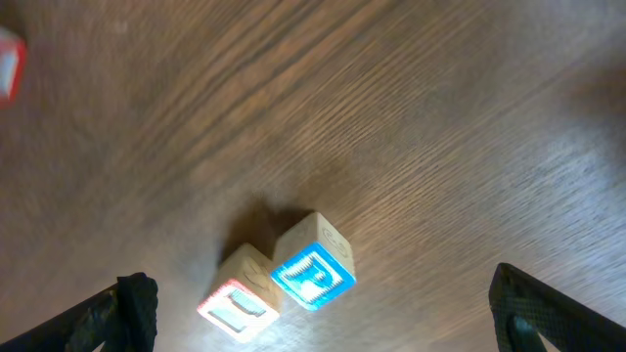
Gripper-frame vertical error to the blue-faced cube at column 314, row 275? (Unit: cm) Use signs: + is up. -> -3.3
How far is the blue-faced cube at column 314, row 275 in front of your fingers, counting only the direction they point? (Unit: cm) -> 4.1
